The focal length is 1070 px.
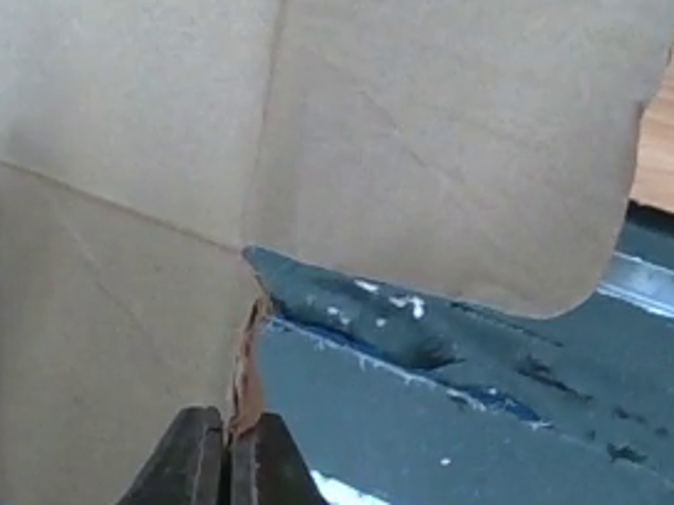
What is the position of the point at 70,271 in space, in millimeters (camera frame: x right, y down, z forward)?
(-48, 3, 185)

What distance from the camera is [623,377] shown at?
23.7 centimetres

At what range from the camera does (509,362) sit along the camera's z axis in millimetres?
249

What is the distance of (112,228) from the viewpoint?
18.3cm

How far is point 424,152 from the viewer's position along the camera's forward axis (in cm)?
16.5

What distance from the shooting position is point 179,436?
122 millimetres

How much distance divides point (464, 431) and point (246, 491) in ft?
0.552

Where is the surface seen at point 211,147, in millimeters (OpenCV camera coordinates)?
(-21, -17, 175)

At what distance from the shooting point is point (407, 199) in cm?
16.8

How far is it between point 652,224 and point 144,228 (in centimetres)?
9.9

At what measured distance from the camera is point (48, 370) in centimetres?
18.7

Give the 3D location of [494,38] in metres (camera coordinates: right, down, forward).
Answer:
(0.022, -0.031, 0.158)

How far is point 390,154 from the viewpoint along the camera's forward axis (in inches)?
6.57

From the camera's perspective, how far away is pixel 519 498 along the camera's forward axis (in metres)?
0.271
